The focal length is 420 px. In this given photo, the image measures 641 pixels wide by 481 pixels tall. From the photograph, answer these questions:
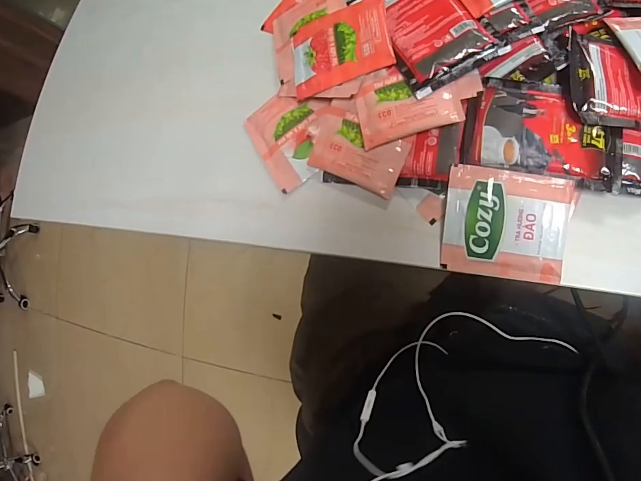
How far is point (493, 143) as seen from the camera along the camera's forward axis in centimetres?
23.5

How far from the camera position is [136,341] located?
1251mm

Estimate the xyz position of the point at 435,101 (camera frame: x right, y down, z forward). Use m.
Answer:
(0.066, -0.086, 0.239)

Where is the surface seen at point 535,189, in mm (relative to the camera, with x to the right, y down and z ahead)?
(125, -33, 224)

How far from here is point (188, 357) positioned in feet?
3.86

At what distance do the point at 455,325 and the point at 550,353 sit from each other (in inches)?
4.18

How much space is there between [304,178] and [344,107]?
56 mm

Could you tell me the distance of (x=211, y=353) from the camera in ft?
3.77

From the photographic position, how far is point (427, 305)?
1.597ft

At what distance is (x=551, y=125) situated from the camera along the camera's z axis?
221 mm

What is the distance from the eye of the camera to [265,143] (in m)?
0.31

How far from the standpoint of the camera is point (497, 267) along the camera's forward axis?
23.9cm

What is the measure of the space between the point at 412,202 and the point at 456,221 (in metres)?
0.03

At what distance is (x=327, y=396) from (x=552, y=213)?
0.35 metres

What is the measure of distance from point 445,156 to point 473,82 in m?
0.05

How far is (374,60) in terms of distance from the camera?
0.26 m

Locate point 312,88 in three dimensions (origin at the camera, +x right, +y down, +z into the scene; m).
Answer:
(-0.009, -0.105, 0.279)

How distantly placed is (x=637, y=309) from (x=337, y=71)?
17.40 inches
